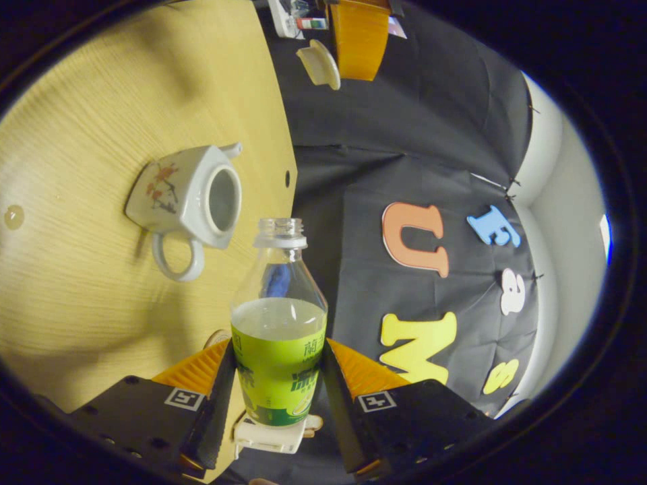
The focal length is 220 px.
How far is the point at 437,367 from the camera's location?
0.566 meters

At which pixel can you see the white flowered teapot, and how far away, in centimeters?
(188, 199), 8.5 centimeters

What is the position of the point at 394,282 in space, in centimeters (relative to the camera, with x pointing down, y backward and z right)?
(15.6, -72.1, 25.5)

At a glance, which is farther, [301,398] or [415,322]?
[415,322]

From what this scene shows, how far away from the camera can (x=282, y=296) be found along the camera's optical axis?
0.109 meters

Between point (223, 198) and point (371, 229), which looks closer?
point (223, 198)

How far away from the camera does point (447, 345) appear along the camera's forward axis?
61.5 cm

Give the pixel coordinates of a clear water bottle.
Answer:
[278, 316]

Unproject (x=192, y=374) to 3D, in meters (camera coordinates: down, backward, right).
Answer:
(0.075, -0.073, -0.061)

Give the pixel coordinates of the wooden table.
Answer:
(73,303)

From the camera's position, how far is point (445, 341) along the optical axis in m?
0.621

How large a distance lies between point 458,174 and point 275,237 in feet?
4.733

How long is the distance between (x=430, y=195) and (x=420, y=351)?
79.6 cm

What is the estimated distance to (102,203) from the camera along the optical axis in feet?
0.246

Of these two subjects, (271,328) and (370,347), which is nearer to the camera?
(271,328)

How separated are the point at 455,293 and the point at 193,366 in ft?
2.961

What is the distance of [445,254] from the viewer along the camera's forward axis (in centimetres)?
81.5

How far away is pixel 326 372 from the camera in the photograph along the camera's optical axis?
4.35 inches

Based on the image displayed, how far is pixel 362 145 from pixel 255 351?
1.158 m

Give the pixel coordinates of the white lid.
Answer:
(320, 64)

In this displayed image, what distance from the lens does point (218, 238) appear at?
0.111 metres
